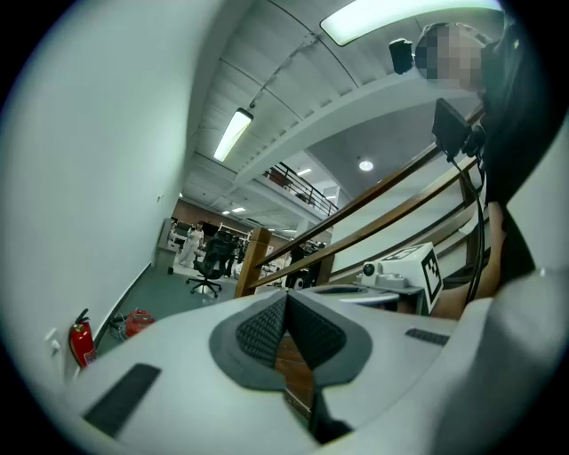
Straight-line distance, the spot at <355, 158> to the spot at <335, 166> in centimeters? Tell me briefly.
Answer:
That's roughly 79 centimetres.
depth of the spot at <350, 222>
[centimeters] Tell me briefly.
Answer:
Its depth is about 221 centimetres.
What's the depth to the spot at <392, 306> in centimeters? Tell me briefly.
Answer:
Approximately 10 centimetres.
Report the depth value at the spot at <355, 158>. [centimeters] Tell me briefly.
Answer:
Depth: 415 centimetres.
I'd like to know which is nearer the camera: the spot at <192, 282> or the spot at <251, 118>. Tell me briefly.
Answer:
That would be the spot at <251, 118>.
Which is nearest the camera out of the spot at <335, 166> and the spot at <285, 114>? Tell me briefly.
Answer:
The spot at <285, 114> is nearer the lens.
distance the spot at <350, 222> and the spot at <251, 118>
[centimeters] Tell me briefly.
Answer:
They're about 211 centimetres apart.
